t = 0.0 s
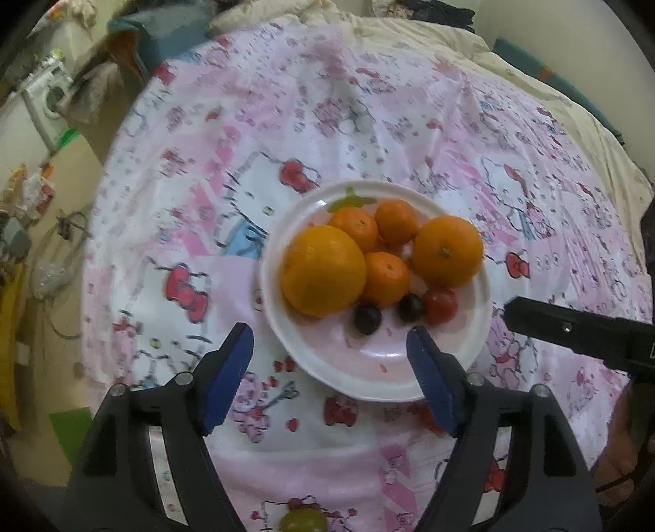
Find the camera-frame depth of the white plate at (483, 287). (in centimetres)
Around 19.8 centimeters.
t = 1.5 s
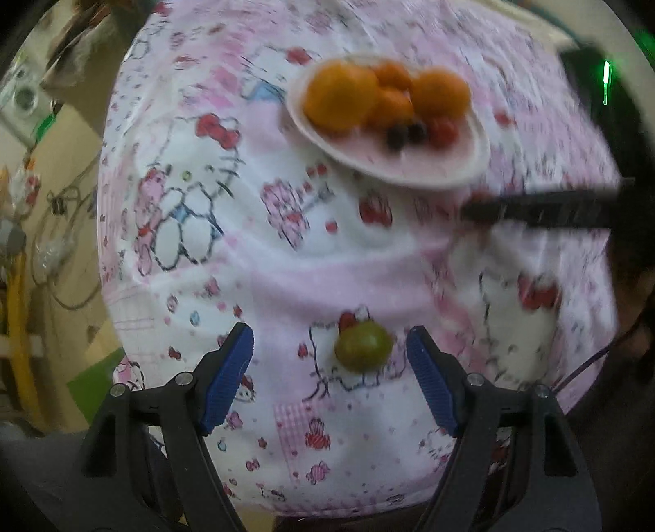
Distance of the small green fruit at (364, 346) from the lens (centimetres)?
Around 13.0 centimeters.
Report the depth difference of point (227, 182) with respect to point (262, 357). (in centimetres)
Around 2.4 centimeters.
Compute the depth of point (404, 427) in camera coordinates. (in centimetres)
Around 12.5 centimeters.
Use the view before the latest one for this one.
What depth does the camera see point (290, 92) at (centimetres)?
Around 32.5 centimeters.
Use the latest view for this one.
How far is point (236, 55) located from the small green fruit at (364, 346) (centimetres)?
Around 30.9 centimeters.
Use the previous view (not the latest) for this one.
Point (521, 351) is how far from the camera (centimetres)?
Around 17.5 centimeters.
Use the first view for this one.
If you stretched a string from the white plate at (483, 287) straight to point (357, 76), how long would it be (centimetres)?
Around 42.7 centimeters.
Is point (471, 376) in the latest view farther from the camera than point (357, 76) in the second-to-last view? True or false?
False.
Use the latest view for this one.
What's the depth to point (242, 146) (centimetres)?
Around 17.2 centimeters.
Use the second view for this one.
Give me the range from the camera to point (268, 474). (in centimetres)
Around 11.1 centimeters.
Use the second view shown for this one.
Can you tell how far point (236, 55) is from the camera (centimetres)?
Around 19.5 centimeters.
